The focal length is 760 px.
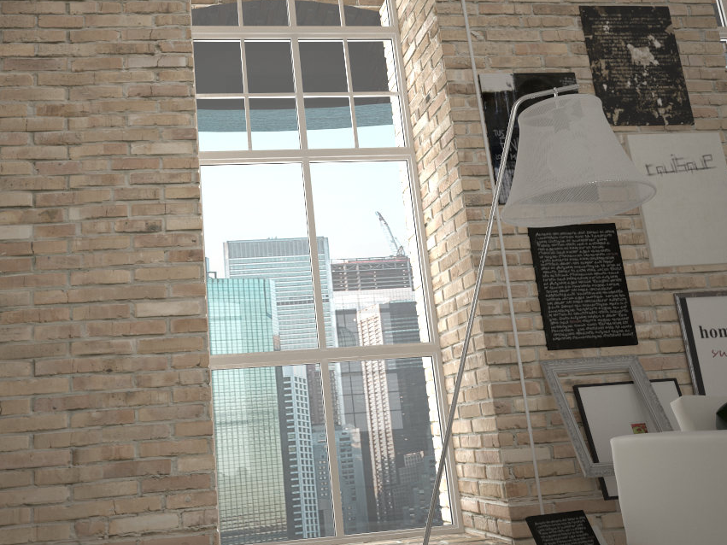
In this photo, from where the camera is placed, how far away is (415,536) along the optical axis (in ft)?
14.4

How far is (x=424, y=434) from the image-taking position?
461 cm

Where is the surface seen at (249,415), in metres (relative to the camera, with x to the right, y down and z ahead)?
(-0.66, 0.83, 4.38)

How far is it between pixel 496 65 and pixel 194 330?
7.61ft

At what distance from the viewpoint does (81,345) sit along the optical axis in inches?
141

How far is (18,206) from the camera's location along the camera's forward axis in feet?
12.0

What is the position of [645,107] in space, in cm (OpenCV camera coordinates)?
(163, -97, 466)

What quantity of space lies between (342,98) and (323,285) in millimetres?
1268

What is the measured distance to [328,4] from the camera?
16.8 ft

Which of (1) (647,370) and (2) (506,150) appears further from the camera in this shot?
(1) (647,370)

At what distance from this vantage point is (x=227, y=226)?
4.61 metres

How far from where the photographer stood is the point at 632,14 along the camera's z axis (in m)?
4.79

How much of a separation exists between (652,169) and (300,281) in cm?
211

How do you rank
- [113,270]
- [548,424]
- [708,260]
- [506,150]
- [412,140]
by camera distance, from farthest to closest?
[412,140] → [708,260] → [548,424] → [113,270] → [506,150]

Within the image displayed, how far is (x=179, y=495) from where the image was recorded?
3534 mm

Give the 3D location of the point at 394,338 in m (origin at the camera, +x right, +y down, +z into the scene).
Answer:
(0.18, 0.40, 4.70)

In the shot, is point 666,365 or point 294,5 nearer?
point 666,365

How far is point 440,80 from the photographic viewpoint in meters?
4.49

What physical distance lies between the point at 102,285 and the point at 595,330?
2.59 meters

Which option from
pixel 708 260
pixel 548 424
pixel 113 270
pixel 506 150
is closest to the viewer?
pixel 506 150

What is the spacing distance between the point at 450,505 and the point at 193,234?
2.18 metres

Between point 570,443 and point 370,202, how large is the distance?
1.83 metres
